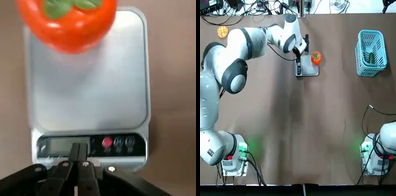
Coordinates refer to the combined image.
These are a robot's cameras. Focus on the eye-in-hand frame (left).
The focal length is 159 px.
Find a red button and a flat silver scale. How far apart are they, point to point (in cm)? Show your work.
Red button: pixel (107, 142), depth ≈ 20.7 cm
Flat silver scale: pixel (88, 88), depth ≈ 19.2 cm
Gap in the image plane ≈ 7.3 cm
Depth gap = 20.7 - 19.2 = 1.5 cm
Distance = sqrt(gap in the image plane^2 + depth gap^2) = sqrt(7.3^2 + 1.5^2) = 7.5 cm
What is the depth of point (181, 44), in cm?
22.0
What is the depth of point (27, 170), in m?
0.102
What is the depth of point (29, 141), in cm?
22.6
